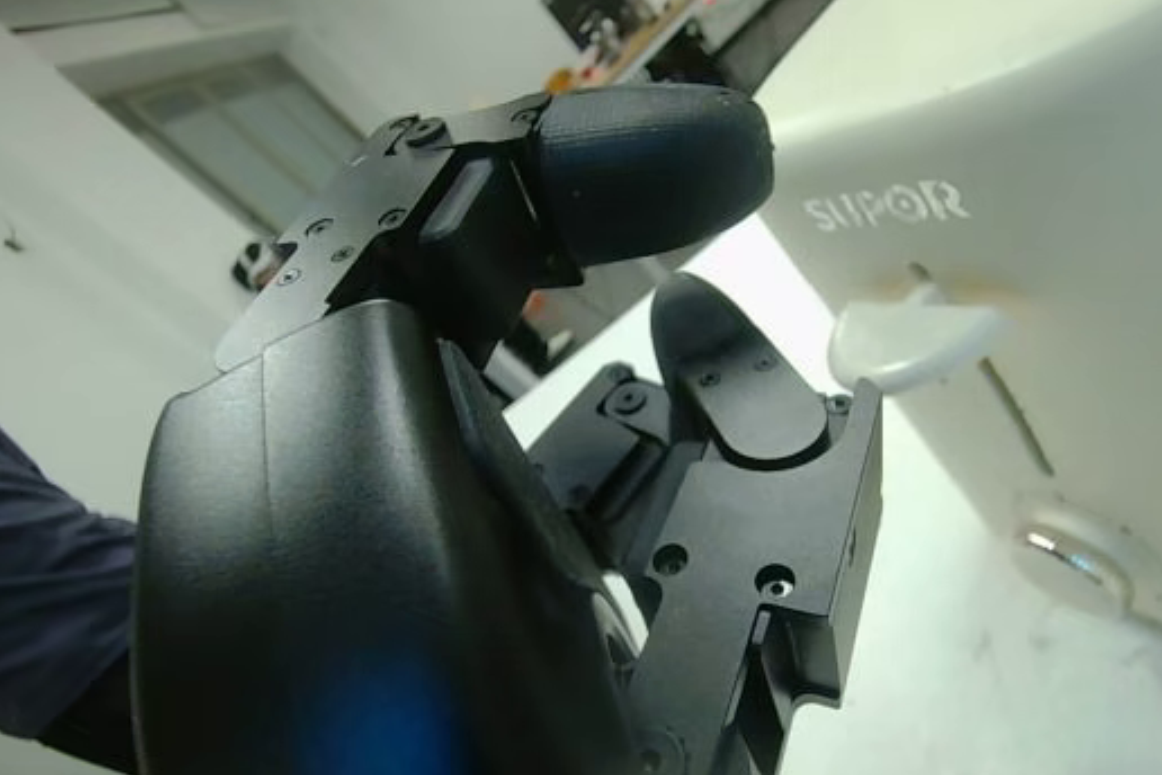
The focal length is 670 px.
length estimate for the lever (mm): 31
